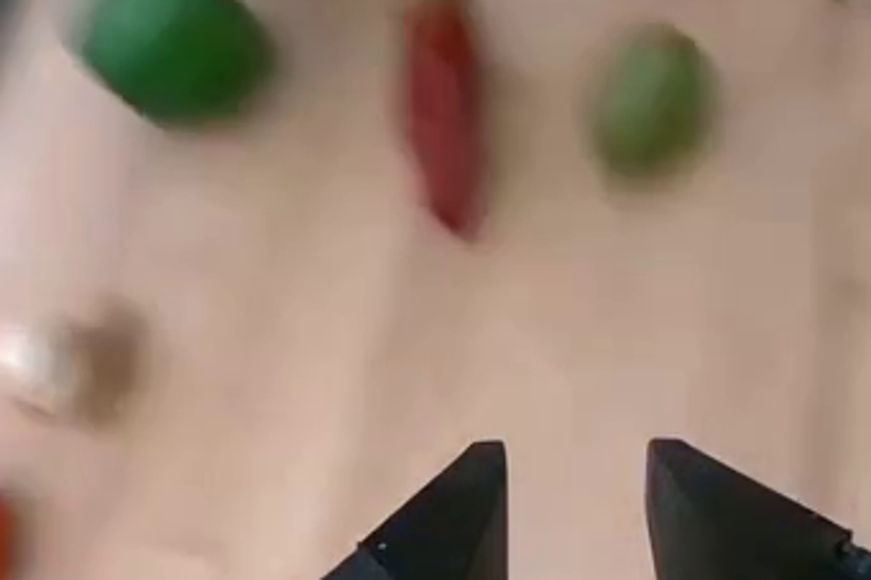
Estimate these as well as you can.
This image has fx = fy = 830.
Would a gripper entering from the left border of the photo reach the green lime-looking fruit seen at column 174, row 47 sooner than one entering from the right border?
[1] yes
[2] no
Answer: [1]
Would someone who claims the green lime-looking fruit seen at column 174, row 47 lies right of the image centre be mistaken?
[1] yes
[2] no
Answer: [1]
